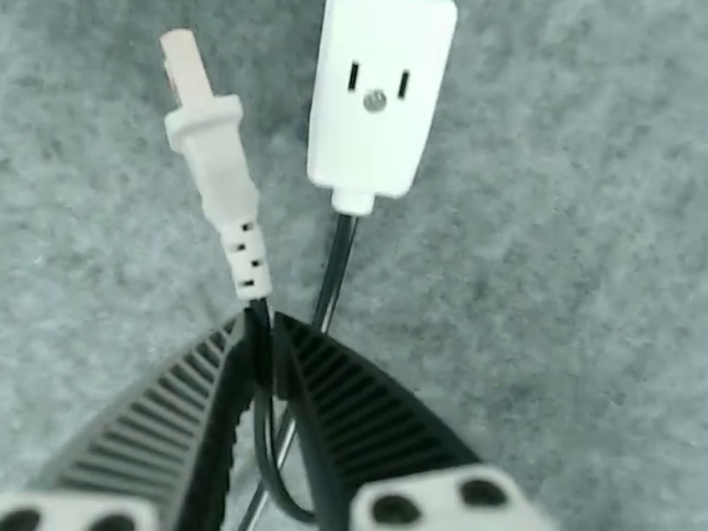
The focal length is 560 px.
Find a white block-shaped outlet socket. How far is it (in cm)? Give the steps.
Pixel: (377, 86)
Opposite edges: (313, 89), (435, 109)
Size in pixels = sqrt((435 - 313)^2 + (109 - 89)^2) = 124 px
Physical size ≈ 3.0 cm
Depth = focal length * physical size / size in pixels = 560 * 3.0 / 124 = 13.5 cm
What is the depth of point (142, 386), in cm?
10.0
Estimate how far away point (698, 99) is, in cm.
15.9
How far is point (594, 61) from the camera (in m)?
0.155
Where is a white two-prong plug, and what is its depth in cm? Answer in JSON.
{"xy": [209, 144], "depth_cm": 11.2}
